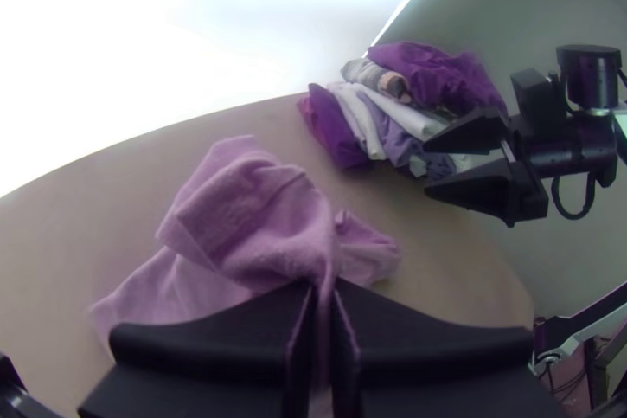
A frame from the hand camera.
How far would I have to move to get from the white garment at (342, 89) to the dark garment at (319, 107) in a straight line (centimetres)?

My estimate is 5.4 cm.

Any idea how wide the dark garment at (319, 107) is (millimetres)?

roughly 56 mm

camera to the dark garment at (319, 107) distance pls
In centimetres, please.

It's roughly 48.3 cm from the lens.

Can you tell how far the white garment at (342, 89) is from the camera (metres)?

0.489 m from the camera.

